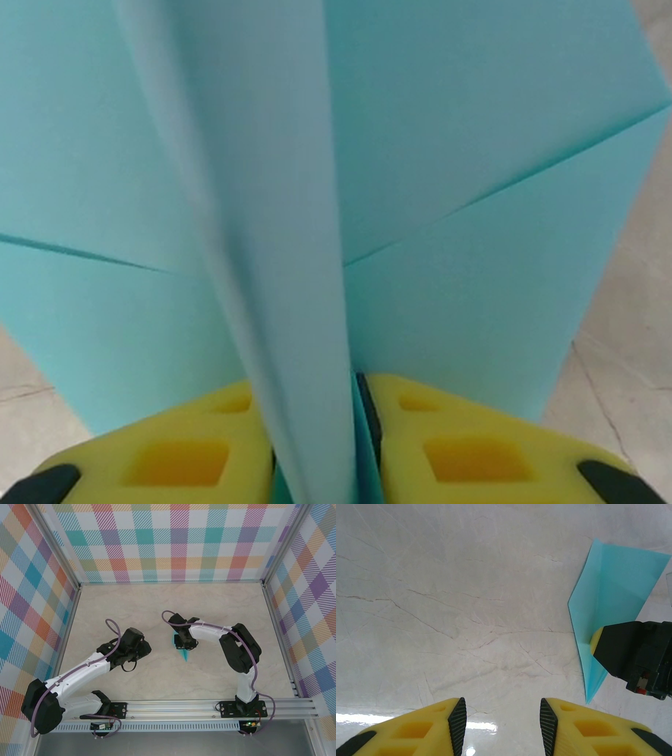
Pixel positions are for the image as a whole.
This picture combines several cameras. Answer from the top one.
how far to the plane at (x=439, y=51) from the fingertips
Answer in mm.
around 57 mm
